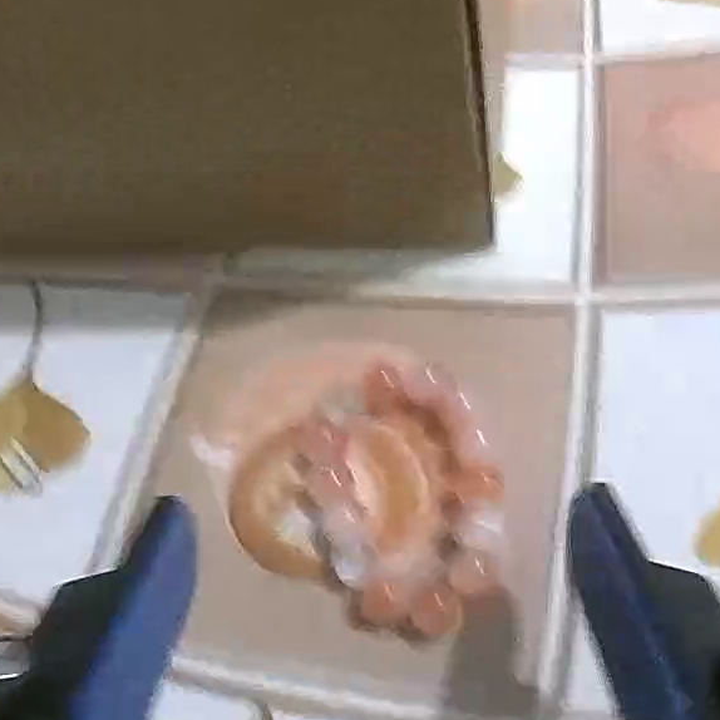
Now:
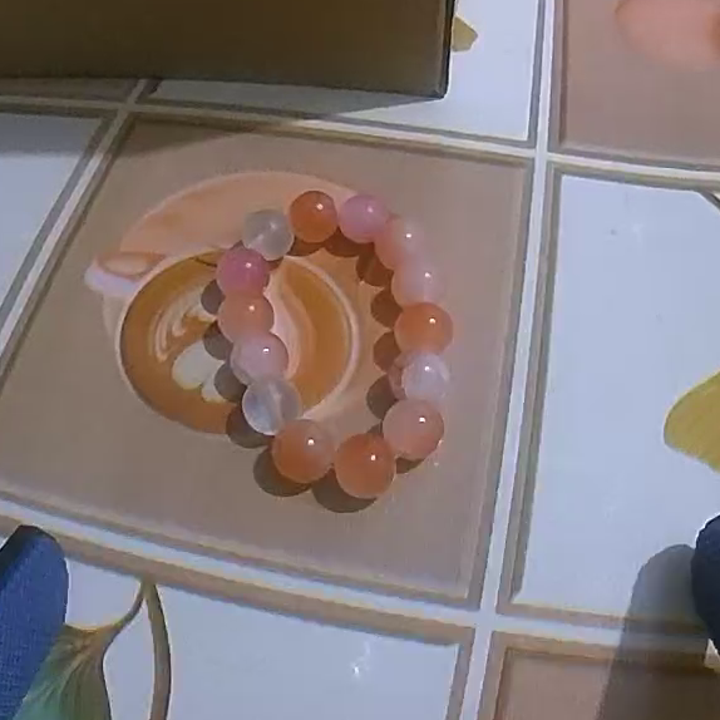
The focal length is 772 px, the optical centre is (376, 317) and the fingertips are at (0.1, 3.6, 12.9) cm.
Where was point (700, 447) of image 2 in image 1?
out of view
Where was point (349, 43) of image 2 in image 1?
[400, 210]
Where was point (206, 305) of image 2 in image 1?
[296, 471]
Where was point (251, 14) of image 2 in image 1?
[313, 194]
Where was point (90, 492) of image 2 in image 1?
[211, 635]
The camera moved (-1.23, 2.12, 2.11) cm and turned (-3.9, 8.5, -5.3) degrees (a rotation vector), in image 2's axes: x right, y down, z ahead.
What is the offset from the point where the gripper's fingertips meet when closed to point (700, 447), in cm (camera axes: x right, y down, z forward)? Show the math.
In image 1: out of view, so can't triangulate
Depth: about 11.8 cm
Right of the camera: about 5.3 cm
Down from the camera: about 2.1 cm
From the fingertips = (right, down, depth) - fingertips = (5.3, 2.1, 11.8) - (0.1, 3.6, 12.9) = (5.2, -1.5, -1.1) cm
Between the fingers? no
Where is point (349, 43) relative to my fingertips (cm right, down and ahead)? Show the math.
In image 1: (400, 210)
Lens distortion: too large to triangulate
Depth: about 16.3 cm
Right of the camera: about -0.6 cm
Down from the camera: about -6.1 cm
From the fingertips = (right, down, depth) - fingertips = (-0.6, -6.1, 16.3) - (0.1, 3.6, 12.9) = (-0.7, -9.7, 3.4) cm
Between the fingers? no
